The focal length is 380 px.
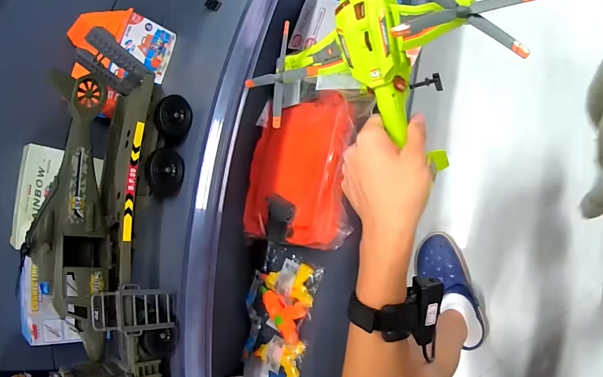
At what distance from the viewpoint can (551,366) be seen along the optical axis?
2.267ft

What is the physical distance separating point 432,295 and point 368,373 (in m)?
0.103

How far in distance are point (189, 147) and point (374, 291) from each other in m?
0.355

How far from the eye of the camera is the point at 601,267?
66.6 cm

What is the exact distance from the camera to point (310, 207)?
90.2cm

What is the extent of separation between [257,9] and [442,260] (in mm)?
690

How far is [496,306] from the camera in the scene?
0.796 m

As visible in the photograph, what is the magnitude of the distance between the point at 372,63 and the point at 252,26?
281mm

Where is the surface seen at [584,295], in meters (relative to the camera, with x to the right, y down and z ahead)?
(0.653, 0.241, 0.683)

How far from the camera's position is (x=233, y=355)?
0.947 meters

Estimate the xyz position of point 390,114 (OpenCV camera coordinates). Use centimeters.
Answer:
(8.7, -7.6, 37.4)

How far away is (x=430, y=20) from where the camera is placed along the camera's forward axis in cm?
28.8

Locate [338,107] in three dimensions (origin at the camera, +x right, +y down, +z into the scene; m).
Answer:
(0.082, -0.198, 0.918)

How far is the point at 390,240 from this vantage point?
0.330 meters

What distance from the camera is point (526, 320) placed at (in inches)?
29.38

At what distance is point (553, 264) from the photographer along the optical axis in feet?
2.404
